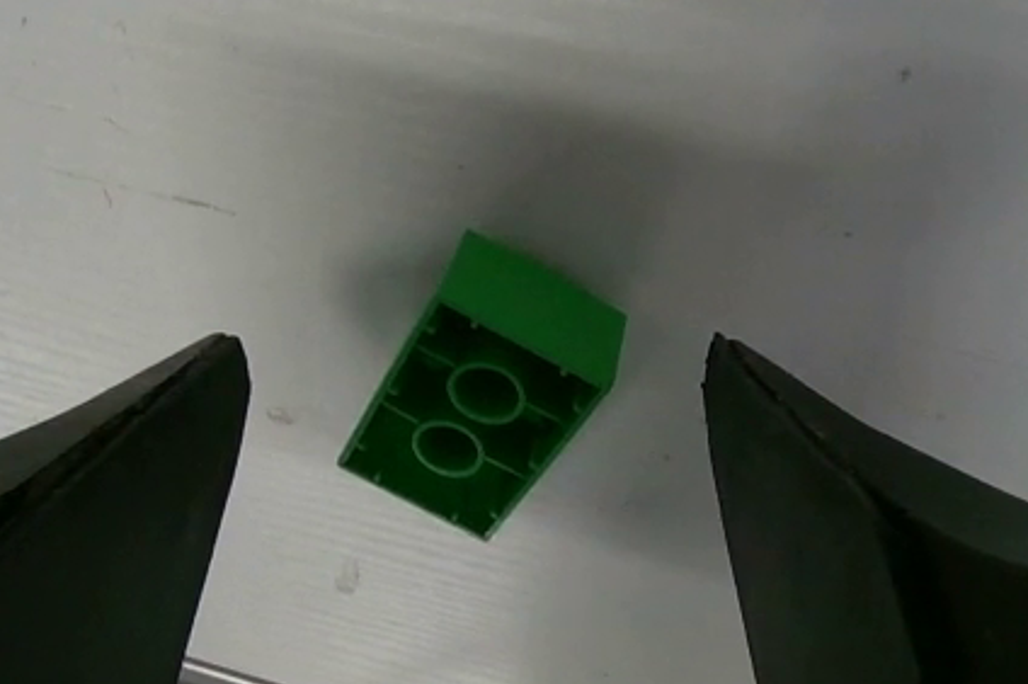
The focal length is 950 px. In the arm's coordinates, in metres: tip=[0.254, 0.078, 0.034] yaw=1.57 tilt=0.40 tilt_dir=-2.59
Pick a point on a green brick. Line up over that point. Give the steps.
Green brick: at (505, 367)
Going straight down, the gripper lands at: (483, 340)
Error right in the image ~ 0.004 m
Error up in the image ~ -0.004 m
Image right, in the arm's axes = (cos(yaw), sin(yaw)) = (cos(1.57), sin(1.57)) = (0.001, 1.000)
Image up, in the arm's axes = (-sin(yaw), cos(yaw)) = (-1.000, 0.001)
Move = error right * image right + error up * image up = 0.004 * (0.001, 1.000) + (-0.004) * (-1.000, 0.001) = (0.004, 0.004) m
Goal = tip + move = (0.254, 0.078) + (0.004, 0.004) = (0.258, 0.082) m
Length of the move = sqrt(0.004**2 + 0.004**2) = 0.006 m
Lined up before the move (within 0.02 m)? 0.006 < 0.02, so yes
